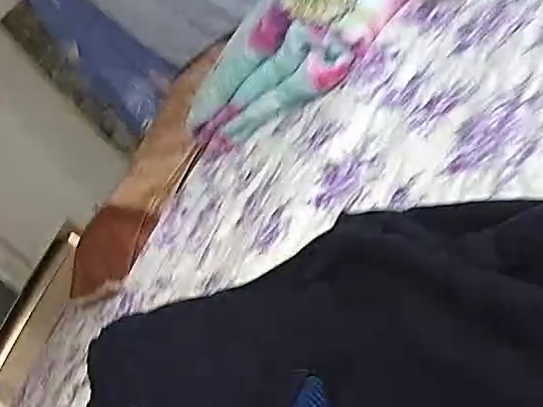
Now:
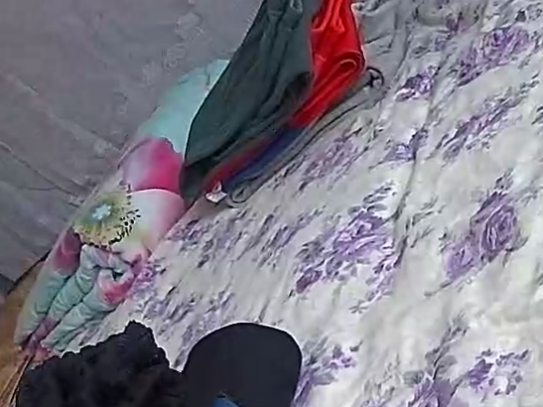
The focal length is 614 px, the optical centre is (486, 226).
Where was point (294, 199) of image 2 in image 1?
out of view
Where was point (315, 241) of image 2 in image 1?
out of view
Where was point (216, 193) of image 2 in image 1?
out of view
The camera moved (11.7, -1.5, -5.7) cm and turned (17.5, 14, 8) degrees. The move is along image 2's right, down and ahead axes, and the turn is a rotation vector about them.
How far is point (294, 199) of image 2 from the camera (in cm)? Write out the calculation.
Match in image 1: out of view, so can't triangulate
Estimated depth ~ 44.1 cm
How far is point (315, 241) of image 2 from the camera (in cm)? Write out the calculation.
Match in image 1: out of view, so can't triangulate
Estimated depth ~ 33.7 cm
